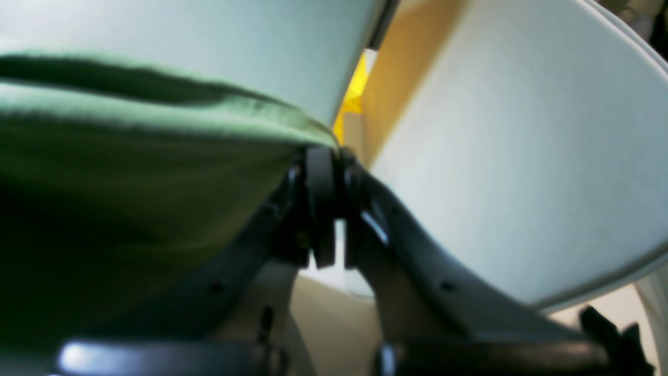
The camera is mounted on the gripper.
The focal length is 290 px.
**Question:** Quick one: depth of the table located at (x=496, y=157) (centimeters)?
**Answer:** Roughly 30.0cm.

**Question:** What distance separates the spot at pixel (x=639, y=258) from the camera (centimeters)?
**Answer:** About 16.7cm from the camera.

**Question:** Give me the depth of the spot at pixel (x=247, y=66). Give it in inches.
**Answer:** The spot at pixel (x=247, y=66) sits about 19.1in away.

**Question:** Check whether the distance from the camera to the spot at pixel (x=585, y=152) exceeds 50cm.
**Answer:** no

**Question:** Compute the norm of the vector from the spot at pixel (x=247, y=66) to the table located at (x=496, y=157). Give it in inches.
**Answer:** Roughly 16.0in in a straight line.

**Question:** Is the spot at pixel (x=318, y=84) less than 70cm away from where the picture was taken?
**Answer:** yes

